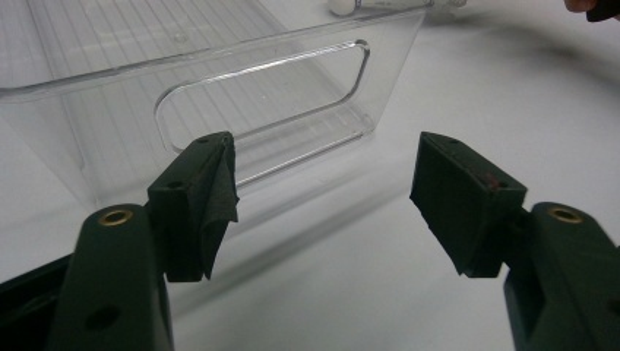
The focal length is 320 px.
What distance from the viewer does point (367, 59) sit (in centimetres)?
13.6

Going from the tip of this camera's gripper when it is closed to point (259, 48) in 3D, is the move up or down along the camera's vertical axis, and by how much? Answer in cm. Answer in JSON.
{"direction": "up", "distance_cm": 3.6}

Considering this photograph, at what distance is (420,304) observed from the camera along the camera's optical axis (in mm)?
140

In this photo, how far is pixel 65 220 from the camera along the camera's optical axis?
0.450ft

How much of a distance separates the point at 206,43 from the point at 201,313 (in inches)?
7.11

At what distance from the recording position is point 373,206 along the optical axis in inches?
6.53

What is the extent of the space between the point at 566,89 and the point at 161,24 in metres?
0.324

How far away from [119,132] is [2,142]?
0.110 meters

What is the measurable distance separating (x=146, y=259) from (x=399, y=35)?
128 mm

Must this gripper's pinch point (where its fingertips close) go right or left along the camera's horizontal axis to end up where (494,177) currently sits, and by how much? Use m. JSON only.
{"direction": "right", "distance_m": 0.040}

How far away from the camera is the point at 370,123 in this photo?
0.190 meters

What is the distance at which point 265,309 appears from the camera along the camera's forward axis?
0.424ft

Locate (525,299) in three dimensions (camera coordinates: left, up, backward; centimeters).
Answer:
(-4.6, -2.6, -6.7)

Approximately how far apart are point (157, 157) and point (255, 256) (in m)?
0.059

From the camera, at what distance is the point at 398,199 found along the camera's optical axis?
17.1 cm

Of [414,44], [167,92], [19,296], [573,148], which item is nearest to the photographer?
[19,296]

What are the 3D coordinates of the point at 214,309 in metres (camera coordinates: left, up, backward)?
(0.039, -0.053, -0.127)

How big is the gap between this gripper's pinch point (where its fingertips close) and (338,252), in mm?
58

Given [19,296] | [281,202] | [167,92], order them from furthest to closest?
[281,202]
[167,92]
[19,296]

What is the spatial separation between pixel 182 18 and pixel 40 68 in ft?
0.320

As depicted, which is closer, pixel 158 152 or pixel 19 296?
pixel 19 296

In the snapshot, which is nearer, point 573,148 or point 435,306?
point 435,306

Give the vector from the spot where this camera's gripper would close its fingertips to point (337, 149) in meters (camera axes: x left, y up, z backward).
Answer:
(-0.011, 0.010, -0.076)

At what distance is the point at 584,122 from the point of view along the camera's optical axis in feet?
0.777

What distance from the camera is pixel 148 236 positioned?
6.8 centimetres

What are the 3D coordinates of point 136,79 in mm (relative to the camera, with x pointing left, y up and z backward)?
(46, 26, -84)

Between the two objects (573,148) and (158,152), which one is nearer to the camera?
(158,152)
